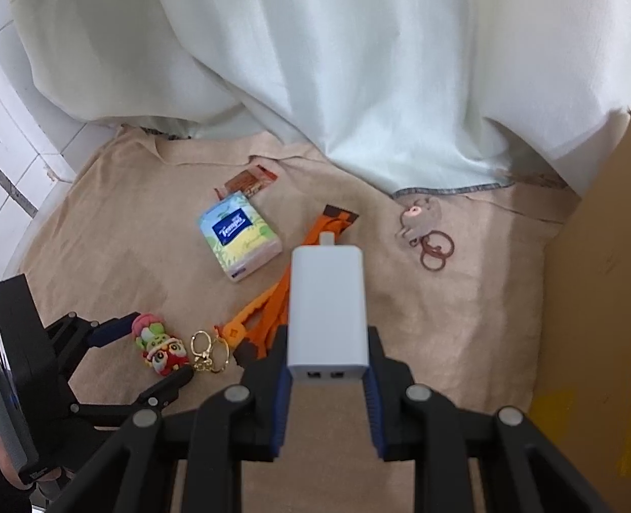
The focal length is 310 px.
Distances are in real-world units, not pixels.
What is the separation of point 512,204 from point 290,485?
1.019 ft

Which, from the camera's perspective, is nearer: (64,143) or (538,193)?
(538,193)

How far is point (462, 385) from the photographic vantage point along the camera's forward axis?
194 millimetres

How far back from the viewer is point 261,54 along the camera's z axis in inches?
8.92

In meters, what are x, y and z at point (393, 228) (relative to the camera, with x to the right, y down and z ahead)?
(0.068, -0.024, 0.267)

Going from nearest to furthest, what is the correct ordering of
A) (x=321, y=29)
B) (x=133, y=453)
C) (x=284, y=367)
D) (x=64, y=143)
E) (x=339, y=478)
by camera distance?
(x=133, y=453) < (x=284, y=367) < (x=339, y=478) < (x=321, y=29) < (x=64, y=143)

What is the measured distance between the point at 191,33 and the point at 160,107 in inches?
5.14

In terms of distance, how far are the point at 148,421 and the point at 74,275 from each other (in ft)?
1.178

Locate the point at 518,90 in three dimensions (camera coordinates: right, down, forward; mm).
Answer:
(149, -122, 169)

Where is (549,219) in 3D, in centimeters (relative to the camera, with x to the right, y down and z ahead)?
(23.0, -3.7, 24.2)

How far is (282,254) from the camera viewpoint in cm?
27.1

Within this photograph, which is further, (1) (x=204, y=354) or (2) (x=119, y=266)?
(2) (x=119, y=266)

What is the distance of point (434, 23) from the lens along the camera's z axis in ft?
0.594

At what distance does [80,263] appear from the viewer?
31.4 centimetres

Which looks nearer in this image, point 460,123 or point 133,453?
point 133,453

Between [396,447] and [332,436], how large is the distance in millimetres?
148

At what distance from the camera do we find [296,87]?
0.253 meters

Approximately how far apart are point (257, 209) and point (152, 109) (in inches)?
7.86

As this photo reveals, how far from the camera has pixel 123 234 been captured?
0.322 m

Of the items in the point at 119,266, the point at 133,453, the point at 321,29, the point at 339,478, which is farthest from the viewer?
the point at 119,266

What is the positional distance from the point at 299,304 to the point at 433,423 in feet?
0.191

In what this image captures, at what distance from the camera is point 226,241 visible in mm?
256

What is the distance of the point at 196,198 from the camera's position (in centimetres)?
32.8
